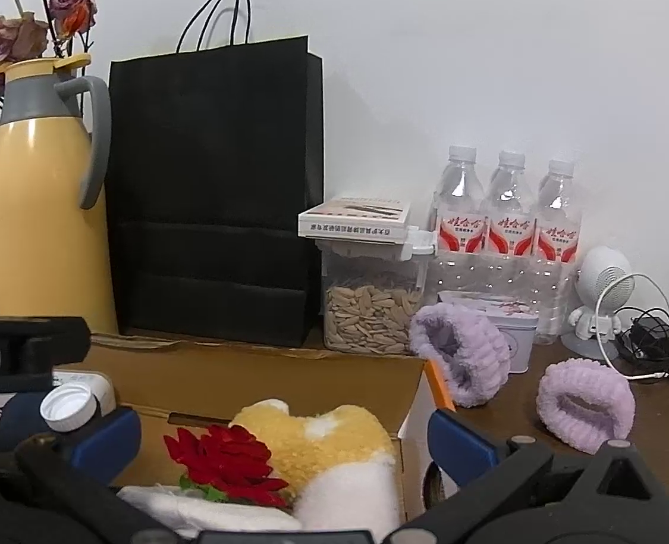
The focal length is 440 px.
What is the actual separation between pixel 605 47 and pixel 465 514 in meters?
0.62

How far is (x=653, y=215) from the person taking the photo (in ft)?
1.62

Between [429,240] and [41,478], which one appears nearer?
[41,478]

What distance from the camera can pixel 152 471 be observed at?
255mm

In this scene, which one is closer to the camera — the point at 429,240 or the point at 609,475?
the point at 609,475

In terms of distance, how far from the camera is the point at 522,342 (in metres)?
0.42

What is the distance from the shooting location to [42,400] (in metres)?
0.20

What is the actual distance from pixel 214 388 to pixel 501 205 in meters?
0.37

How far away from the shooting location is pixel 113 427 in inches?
3.98

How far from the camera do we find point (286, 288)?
0.46m

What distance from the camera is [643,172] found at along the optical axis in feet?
1.59

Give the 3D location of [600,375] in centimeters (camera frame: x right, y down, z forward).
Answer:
(21.4, 7.6, 29.8)

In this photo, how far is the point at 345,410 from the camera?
0.803 ft

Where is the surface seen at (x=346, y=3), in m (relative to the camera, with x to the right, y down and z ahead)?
(0.024, -0.338, 0.486)

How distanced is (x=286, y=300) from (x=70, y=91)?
0.31 metres

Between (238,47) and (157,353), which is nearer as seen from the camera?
(157,353)

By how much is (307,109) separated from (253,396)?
0.894ft
